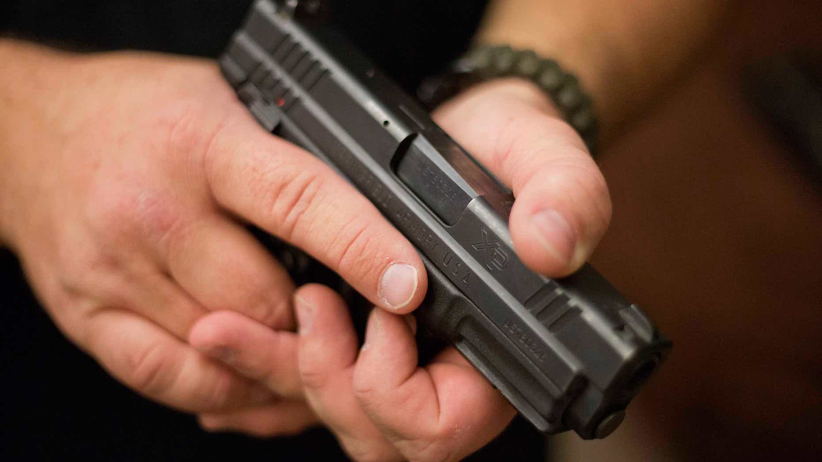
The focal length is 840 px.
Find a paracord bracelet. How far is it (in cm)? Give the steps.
Position in the image: (521, 68)
Endpoints: (426, 80), (590, 101)
Span in the image = √((590 − 426)² + (101 − 80)²) = 165 px
True span ≈ 7.0 cm
Distance from the camera = focal length × true span / span in the image = 840 × 7.0 / 165 = 35.6 cm
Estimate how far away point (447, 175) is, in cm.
27.1
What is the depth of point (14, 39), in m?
0.373
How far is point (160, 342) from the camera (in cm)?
33.4
